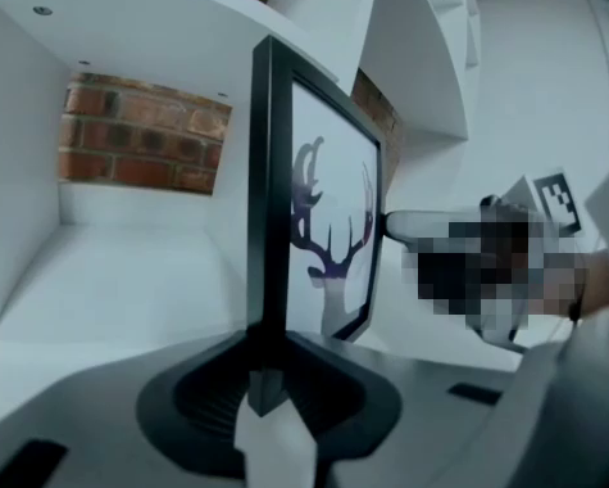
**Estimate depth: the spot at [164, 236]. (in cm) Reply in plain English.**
26.2cm from the camera.

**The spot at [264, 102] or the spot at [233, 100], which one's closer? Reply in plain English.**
The spot at [264, 102], I think.

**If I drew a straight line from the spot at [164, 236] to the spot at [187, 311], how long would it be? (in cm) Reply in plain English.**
Approximately 16.6cm.

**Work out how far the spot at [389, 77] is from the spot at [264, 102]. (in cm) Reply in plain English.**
My estimate is 57.1cm.

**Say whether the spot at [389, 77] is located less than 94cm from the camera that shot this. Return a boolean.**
true

